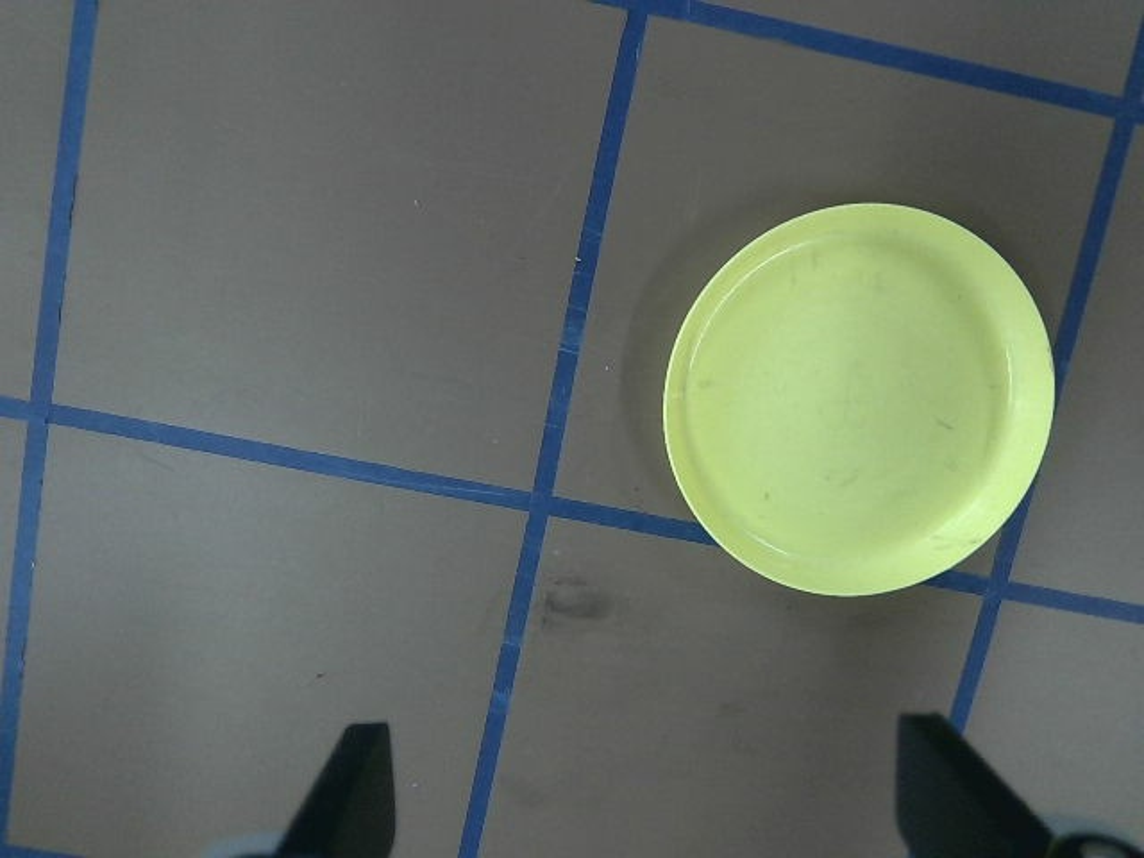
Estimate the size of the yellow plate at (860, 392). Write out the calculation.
Actual span ≈ 18.4 cm
Opposite edges: (682, 487), (1035, 311)
Span in the image = √((1035 − 682)² + (487 − 311)²) = 394 px
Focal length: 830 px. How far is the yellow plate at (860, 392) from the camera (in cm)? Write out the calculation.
Distance = focal length × actual span / span in the image = 830 × 18.4 / 394 = 38.8 cm
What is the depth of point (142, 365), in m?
0.39
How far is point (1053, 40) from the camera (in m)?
0.38
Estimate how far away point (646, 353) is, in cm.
39.8
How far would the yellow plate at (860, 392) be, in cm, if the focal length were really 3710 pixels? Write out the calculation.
Distance = focal length × actual span / span in the image = 3710 × 18.4 / 394 = 173.3 cm
